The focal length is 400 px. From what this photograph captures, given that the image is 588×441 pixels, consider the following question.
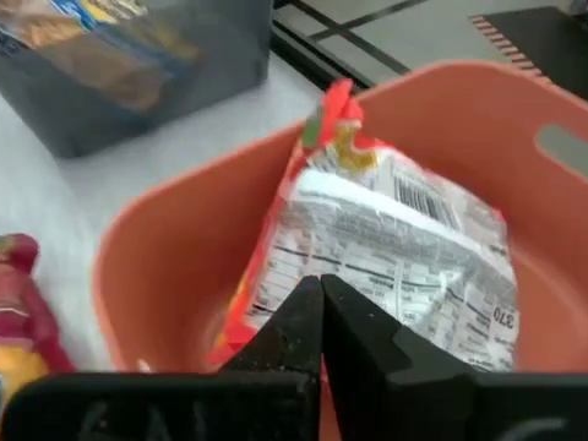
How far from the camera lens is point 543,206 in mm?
190

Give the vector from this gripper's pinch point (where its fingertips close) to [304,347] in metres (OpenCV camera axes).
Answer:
(-0.005, 0.002, -0.044)

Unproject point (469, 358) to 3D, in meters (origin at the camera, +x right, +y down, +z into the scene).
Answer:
(0.063, 0.049, 0.143)

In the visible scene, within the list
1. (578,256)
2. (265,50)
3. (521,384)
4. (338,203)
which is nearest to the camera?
(521,384)

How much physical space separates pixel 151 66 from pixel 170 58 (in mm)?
14

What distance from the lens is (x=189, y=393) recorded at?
0.111 feet

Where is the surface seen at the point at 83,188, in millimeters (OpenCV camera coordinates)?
(-136, -21, 249)

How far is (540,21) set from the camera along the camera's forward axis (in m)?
2.00

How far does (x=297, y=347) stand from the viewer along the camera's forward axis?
6.5 cm

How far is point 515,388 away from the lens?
3.5 cm

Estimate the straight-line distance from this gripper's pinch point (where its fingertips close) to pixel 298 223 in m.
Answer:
0.03

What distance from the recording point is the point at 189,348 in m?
0.17

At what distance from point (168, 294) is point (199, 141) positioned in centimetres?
14.3

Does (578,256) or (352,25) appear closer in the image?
(578,256)

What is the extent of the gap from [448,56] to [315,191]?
77.80 inches

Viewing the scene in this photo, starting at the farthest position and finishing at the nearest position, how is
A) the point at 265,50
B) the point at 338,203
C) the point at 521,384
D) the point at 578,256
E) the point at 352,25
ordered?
the point at 352,25 → the point at 265,50 → the point at 578,256 → the point at 338,203 → the point at 521,384

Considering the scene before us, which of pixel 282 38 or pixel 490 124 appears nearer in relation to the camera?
pixel 490 124

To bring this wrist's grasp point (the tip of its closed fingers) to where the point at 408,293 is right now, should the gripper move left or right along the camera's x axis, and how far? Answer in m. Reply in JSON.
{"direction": "right", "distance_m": 0.034}

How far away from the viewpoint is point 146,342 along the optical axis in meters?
0.14

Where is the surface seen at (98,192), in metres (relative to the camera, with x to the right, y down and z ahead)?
(-0.125, -0.018, 0.247)

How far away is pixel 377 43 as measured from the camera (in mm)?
1915

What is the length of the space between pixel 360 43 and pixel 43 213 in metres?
1.93

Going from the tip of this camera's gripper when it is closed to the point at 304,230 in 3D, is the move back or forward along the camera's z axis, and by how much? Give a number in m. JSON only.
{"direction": "forward", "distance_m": 0.025}

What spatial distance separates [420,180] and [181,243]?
3.96 inches

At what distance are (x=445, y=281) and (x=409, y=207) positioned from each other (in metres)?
0.03

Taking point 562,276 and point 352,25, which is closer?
point 562,276

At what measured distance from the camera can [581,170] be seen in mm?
172
